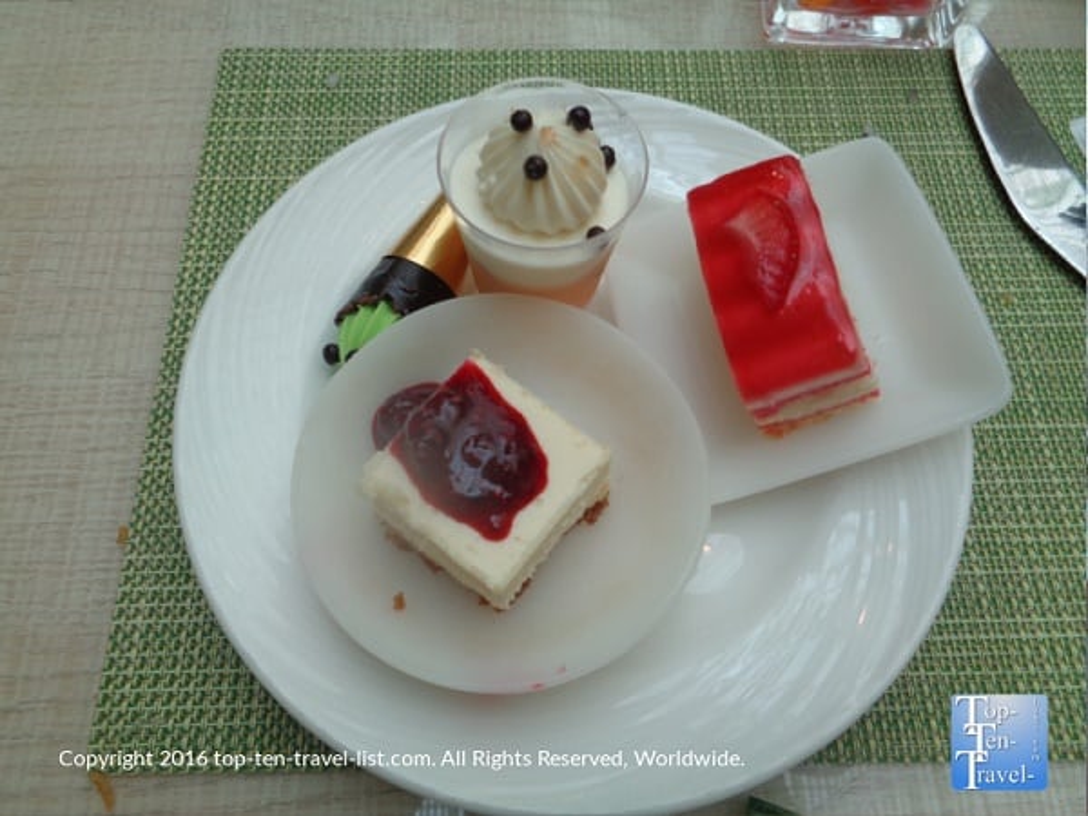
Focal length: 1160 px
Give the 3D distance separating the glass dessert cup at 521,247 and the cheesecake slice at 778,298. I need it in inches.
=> 3.1 in
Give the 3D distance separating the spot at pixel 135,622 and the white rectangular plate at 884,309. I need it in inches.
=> 9.9 in
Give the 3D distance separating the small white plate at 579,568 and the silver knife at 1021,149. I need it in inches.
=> 9.2 in
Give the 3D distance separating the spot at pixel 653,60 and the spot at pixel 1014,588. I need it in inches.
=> 9.3 in
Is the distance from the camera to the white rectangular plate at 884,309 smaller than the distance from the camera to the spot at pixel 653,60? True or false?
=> true
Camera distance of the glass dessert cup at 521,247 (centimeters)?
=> 34.6 cm
